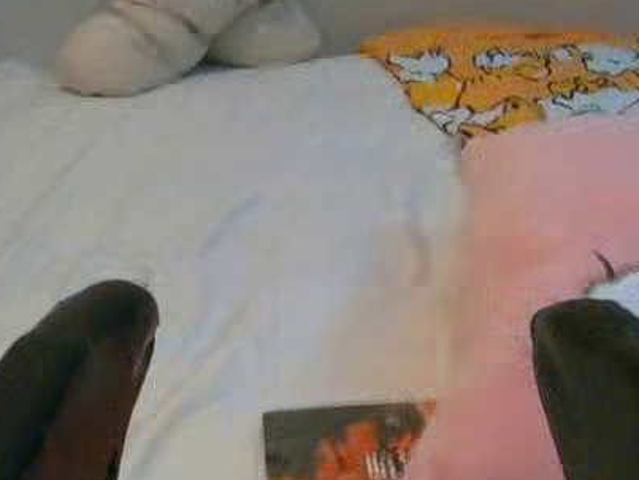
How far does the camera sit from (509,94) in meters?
0.928

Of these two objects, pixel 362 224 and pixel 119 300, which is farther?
pixel 362 224

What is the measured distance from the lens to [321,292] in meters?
0.509

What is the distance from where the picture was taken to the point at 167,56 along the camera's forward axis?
1.071m

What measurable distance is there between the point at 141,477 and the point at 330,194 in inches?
15.26

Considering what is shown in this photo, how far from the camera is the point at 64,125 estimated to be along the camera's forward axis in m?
0.898

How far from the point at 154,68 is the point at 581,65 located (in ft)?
2.256

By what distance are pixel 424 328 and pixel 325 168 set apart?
1.039 ft

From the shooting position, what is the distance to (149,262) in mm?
563

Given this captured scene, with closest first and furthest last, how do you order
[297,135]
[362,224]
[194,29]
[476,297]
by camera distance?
[476,297], [362,224], [297,135], [194,29]

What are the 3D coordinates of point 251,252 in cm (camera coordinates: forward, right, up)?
(57.1, -6.1, -1.2)

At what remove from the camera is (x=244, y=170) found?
740 mm

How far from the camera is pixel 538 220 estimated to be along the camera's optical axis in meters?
0.338

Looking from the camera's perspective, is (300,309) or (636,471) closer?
(636,471)

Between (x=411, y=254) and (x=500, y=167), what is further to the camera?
(x=411, y=254)

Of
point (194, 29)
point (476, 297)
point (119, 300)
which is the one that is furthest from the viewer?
point (194, 29)

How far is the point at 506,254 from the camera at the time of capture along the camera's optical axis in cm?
33.1

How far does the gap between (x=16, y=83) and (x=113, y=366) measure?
1.204 metres

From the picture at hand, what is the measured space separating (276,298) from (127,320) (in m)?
0.411

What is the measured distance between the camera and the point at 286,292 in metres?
0.511

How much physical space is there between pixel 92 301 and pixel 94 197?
63.6 centimetres

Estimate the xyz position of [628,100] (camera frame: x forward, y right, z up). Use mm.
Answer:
(883, 410, 185)

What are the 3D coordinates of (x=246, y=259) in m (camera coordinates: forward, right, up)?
(0.562, -0.064, -0.017)
